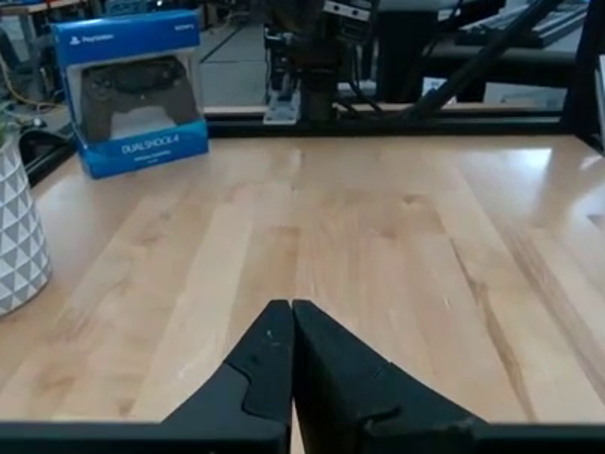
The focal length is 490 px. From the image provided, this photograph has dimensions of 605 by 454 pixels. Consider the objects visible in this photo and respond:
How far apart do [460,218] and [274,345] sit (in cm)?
46.5

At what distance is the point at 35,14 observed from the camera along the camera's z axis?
410.1 cm

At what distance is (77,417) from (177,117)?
0.466 meters

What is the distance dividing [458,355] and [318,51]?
1.623 ft

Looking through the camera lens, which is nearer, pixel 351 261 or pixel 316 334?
pixel 316 334

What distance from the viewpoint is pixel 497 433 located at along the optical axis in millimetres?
36

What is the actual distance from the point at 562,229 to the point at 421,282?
0.175 metres

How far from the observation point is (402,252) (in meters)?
0.458

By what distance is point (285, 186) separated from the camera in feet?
1.931

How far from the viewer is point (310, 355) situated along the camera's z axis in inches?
3.21

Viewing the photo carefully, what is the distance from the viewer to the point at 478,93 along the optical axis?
93.7cm

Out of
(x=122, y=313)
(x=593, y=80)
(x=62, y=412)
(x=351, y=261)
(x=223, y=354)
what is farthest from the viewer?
(x=593, y=80)

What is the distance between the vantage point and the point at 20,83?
4113mm

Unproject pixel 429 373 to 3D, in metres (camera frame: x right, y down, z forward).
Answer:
(0.082, 0.096, 0.325)

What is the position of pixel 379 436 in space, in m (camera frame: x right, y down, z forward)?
(0.009, 0.024, 0.055)

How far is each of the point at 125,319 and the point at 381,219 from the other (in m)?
0.277

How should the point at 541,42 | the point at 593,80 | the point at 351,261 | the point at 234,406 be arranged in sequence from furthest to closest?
the point at 541,42 > the point at 593,80 > the point at 351,261 > the point at 234,406

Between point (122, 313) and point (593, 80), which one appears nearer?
point (122, 313)

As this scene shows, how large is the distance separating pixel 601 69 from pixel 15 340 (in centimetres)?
75.3

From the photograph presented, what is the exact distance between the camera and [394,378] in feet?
0.231

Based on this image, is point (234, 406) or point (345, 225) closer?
point (234, 406)

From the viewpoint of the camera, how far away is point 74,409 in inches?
11.37

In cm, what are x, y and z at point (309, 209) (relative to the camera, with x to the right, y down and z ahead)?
(0.5, -1.9, 53.8)
